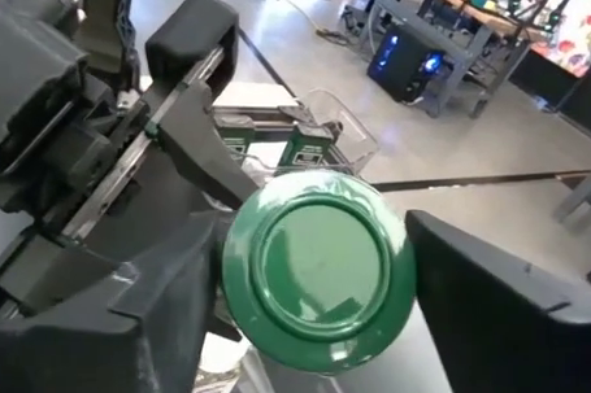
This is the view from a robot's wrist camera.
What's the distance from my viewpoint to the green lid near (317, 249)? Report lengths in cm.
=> About 9.3 cm.
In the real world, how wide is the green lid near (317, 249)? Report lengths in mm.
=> About 42 mm.
